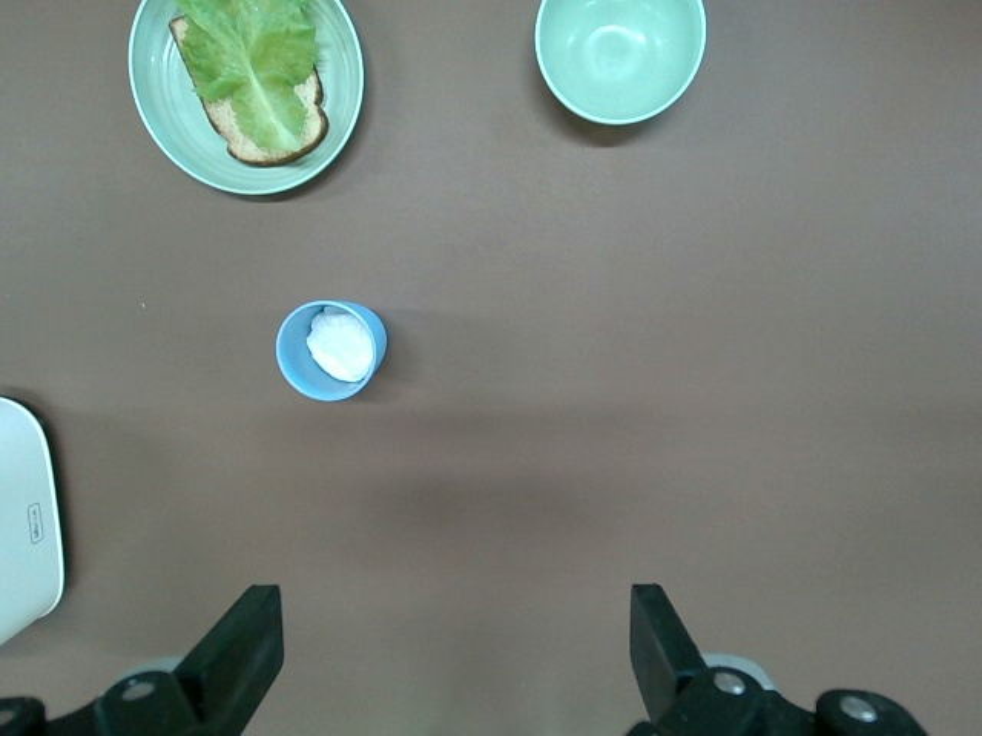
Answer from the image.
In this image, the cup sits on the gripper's left.
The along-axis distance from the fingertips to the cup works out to 349 millimetres.
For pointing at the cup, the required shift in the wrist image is up.
